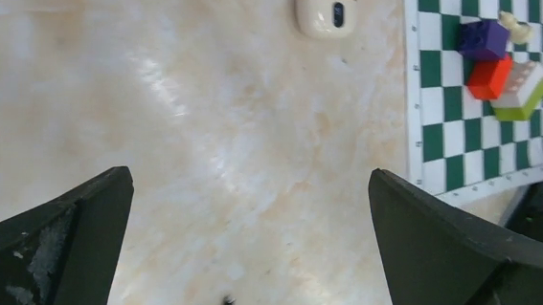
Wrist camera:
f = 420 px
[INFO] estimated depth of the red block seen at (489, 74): 43.5 centimeters
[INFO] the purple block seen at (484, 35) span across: 4.6 centimeters
